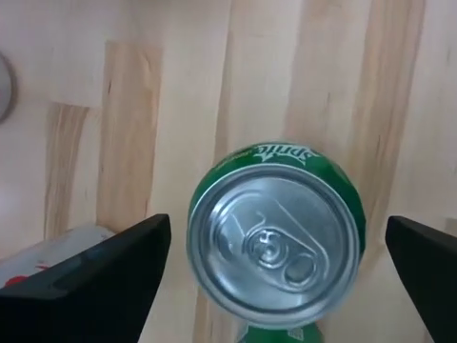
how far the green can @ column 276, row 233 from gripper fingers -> 1.5 centimeters.
